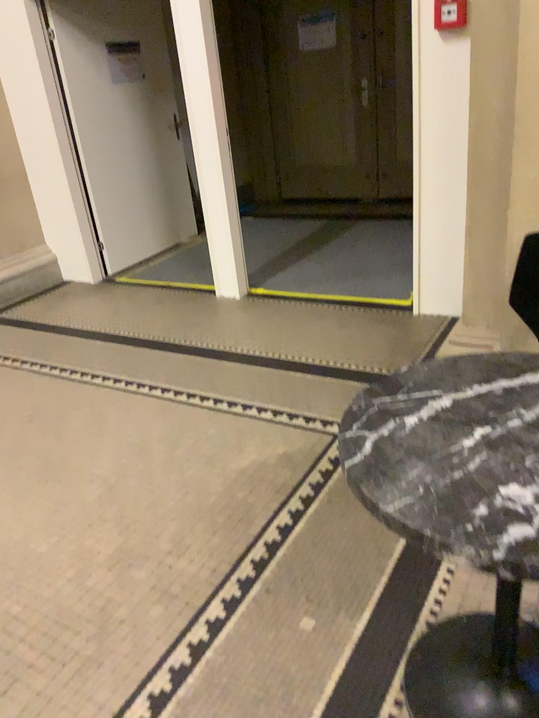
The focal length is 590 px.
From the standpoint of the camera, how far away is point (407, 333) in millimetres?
3146

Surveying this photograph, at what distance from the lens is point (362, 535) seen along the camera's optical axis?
1.85 m

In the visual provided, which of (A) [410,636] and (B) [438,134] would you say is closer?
(A) [410,636]

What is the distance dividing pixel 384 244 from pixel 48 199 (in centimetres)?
263

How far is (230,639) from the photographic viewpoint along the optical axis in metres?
1.57

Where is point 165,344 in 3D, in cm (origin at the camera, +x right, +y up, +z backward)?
(-58, 3, -337)

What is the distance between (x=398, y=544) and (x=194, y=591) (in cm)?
63

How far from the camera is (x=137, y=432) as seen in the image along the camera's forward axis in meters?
2.58

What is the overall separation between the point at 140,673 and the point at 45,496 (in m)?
0.93

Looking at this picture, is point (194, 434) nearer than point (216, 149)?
Yes

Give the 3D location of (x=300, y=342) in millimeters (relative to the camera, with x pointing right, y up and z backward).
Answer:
(174, 49, -3219)

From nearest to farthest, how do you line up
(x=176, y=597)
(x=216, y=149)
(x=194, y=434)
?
(x=176, y=597)
(x=194, y=434)
(x=216, y=149)

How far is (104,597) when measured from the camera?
1745mm

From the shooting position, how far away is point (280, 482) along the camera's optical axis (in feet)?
7.04

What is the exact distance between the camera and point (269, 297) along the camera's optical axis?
3873mm

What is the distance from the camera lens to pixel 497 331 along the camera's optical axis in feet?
7.72

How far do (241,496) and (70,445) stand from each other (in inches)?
34.3

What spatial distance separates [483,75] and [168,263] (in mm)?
3325

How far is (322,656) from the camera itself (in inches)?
58.9

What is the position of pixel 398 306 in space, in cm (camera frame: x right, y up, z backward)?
(76, 27, -348)

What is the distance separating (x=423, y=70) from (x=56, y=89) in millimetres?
2660

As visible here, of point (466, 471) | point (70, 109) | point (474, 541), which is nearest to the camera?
point (474, 541)
